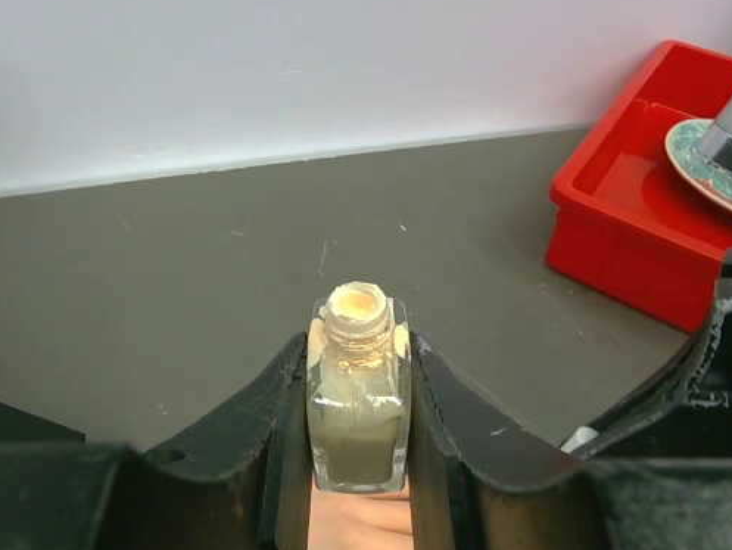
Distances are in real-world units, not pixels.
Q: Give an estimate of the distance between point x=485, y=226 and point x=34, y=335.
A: 356 millimetres
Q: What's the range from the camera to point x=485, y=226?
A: 504 millimetres
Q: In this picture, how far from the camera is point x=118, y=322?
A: 379 millimetres
